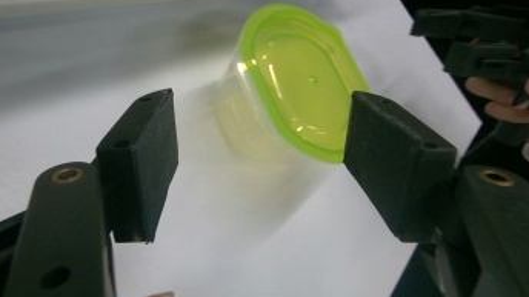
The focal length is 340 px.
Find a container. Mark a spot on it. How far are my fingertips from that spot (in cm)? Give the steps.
Where the fingertips would meet: at (254, 110), depth: about 10.8 cm
Container: at (292, 77), depth: about 19.2 cm
Forward = object depth - fingertip depth = 19.2 - 10.8 = 8.4 cm
Right of the fingertips: about 2.6 cm
Down from the fingertips: about -2.2 cm
Distance = sqrt(forward^2 + right^2 + down^2) = sqrt(8.4^2 + 2.6^2 + (-2.2)^2) = 9.1 cm
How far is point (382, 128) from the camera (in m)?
0.093
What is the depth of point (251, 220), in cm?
20.7
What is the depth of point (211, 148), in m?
0.211
